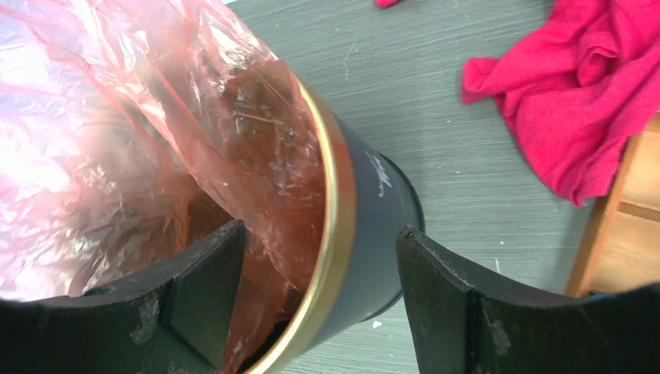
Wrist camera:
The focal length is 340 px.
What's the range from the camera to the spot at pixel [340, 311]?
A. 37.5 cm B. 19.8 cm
B. 19.8 cm

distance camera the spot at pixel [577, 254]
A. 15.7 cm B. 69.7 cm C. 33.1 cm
C. 33.1 cm

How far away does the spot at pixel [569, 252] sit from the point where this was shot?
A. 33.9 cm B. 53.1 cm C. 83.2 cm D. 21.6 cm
A. 33.9 cm

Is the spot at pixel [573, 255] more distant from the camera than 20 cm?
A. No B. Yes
B. Yes

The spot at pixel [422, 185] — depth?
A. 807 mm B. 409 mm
B. 409 mm

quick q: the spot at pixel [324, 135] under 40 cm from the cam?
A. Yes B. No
A. Yes

